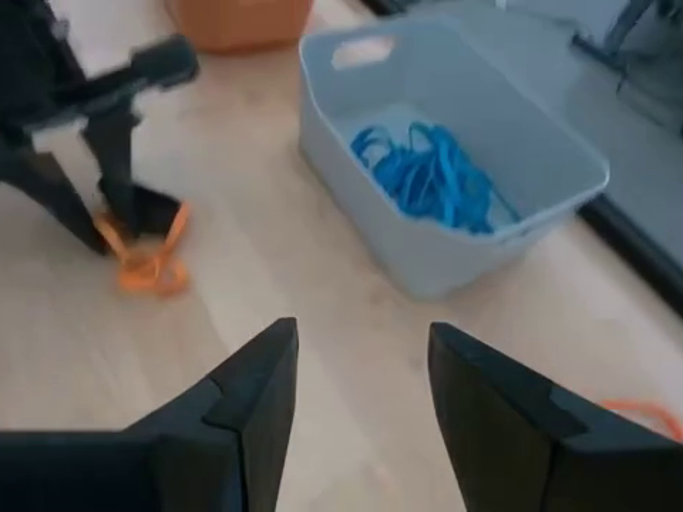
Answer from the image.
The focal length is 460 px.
**From this vantage point, how far off is the surface at column 251, row 319 (mm)?**
About 282 millimetres

**What's the camera depth reading for the surface at column 650, row 50 (mm)?**
About 2451 millimetres

**depth check: the surface at column 323, row 315 beyond the surface at column 262, row 393? Return a boolean.**
True

**Looking at this photo, is the surface at column 192, row 371 or the surface at column 261, row 454 farther from where the picture was taken?**
The surface at column 192, row 371

